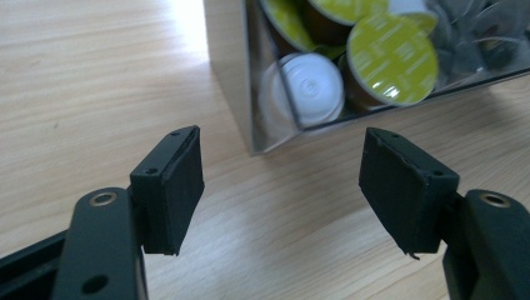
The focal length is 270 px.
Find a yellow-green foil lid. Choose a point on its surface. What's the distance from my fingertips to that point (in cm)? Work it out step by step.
Where the fingertips would meet: at (277, 138), depth ≈ 10.8 cm
Yellow-green foil lid: at (393, 63), depth ≈ 13.9 cm
Ahead = object depth − fingertip depth = 13.9 − 10.8 = 3.1 cm
Right of the fingertips ≈ 6.1 cm
Down from the fingertips ≈ -4.0 cm
Total distance = √(ahead² + right² + down²) = √(3.1² + 6.1² + (-4.0)²) = 7.9 cm
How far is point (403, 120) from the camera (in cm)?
24.2
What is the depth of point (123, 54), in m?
0.268
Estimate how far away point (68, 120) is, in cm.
21.7
